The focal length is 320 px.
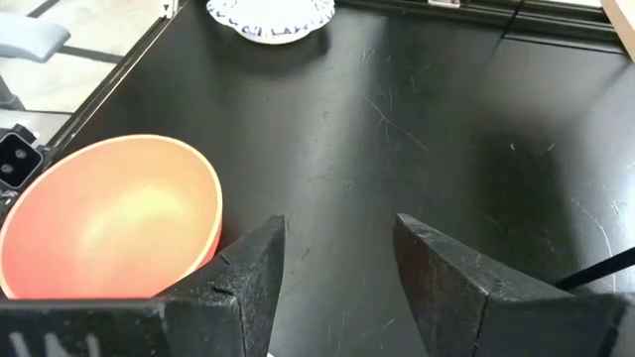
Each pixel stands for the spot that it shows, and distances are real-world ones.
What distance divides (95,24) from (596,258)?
2.587 meters

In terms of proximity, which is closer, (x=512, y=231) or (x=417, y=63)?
(x=512, y=231)

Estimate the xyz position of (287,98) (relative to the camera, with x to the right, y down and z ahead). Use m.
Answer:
(-0.036, -0.103, 0.413)

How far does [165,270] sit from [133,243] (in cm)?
4.2

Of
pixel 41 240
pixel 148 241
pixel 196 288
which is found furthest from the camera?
pixel 148 241

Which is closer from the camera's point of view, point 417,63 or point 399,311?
point 399,311

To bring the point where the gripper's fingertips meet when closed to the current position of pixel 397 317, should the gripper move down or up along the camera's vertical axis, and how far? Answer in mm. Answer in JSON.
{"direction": "down", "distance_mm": 96}

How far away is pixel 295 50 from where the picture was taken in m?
0.473

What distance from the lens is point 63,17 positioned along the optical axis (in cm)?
203.9

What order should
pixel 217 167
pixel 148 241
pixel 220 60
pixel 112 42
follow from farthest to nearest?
1. pixel 112 42
2. pixel 220 60
3. pixel 217 167
4. pixel 148 241

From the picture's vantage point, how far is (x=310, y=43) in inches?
19.05

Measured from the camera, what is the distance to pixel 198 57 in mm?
457

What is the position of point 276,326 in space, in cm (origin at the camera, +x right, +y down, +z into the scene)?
(-3.2, 11.8, 25.9)

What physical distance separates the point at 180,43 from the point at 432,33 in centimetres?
38.8

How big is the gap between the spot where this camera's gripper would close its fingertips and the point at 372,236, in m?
0.205

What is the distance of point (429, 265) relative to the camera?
0.082m

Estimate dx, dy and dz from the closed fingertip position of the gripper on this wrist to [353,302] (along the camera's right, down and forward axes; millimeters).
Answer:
(21, 85, 162)

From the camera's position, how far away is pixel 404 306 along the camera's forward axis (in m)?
0.271

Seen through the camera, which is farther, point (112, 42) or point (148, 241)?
point (112, 42)

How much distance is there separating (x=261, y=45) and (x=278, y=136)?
0.603 ft

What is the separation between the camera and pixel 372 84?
434 millimetres

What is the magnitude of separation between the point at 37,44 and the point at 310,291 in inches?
26.67

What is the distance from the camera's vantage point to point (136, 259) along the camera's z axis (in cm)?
28.1

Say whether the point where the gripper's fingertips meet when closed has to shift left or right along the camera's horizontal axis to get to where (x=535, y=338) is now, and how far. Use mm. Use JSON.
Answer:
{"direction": "right", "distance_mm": 24}

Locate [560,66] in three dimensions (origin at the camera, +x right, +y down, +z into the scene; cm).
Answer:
(35.9, -16.5, 47.0)

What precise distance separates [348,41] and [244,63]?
6.39 inches

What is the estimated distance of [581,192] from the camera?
13.48 inches
